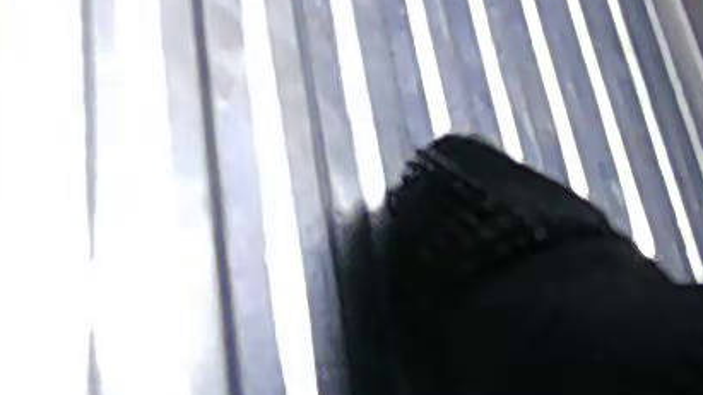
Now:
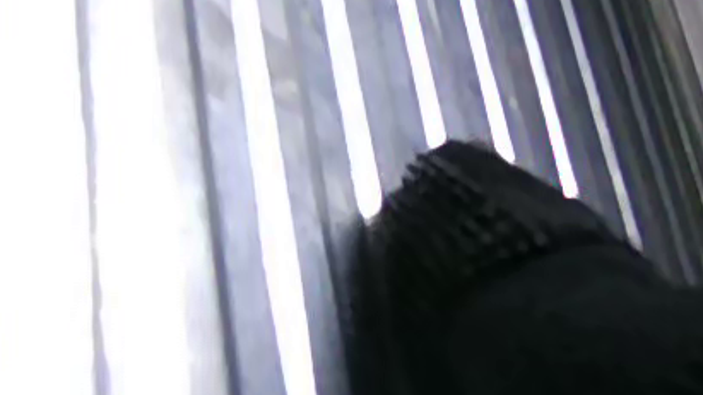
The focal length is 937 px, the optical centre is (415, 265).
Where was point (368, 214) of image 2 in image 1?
moved
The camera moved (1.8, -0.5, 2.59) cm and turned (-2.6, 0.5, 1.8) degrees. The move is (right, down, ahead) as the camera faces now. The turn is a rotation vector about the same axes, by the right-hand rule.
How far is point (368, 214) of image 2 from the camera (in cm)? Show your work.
Match in image 1: it moved, so can't triangulate
Estimated depth ≈ 10.7 cm
